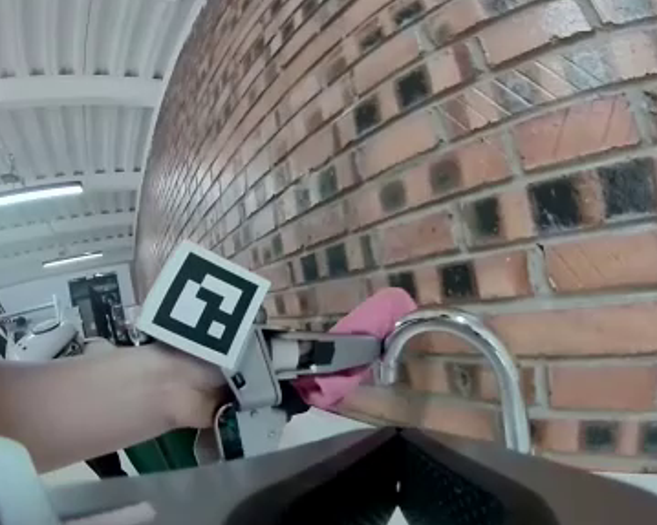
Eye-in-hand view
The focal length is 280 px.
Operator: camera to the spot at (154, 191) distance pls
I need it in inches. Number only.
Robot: 78.6
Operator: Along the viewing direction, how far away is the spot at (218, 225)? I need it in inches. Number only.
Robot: 33.7
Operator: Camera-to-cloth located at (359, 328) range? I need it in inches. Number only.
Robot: 10.1
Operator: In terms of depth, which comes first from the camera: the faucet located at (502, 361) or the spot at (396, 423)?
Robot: faucet located at (502, 361)
